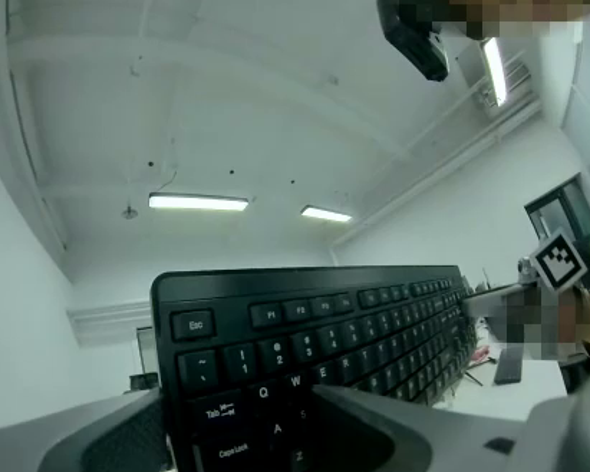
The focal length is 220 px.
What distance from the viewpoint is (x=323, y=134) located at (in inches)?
121.19

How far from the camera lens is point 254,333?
0.086 metres

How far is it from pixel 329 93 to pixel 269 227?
2.493 metres

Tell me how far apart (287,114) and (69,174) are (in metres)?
2.618

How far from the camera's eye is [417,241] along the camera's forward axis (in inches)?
158.69

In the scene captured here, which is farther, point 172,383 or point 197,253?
point 197,253

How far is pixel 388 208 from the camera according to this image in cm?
428.3

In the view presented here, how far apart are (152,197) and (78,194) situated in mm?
986

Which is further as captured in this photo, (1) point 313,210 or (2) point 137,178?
(1) point 313,210

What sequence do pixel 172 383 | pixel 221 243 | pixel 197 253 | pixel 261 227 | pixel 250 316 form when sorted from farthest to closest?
pixel 261 227 > pixel 221 243 > pixel 197 253 > pixel 250 316 > pixel 172 383

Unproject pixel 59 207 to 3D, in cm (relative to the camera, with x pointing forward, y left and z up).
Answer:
(177.2, 285.2, 56.8)

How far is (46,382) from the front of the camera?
68.8 cm

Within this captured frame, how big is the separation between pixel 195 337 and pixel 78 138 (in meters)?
2.698

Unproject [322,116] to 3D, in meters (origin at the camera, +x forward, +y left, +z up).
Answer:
(2.818, -0.395, 1.531)

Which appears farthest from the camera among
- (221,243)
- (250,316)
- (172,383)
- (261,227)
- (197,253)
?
(261,227)

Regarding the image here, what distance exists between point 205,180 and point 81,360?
10.005 feet

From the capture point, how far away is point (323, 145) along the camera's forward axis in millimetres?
3265

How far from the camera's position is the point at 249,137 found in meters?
2.628

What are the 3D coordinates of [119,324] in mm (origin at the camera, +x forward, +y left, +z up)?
(2260, 2483, -1205)

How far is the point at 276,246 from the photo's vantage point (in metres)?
4.475

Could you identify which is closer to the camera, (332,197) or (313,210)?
(313,210)

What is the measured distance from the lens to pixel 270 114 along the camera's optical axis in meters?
2.484

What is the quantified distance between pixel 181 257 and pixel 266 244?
67.97 inches
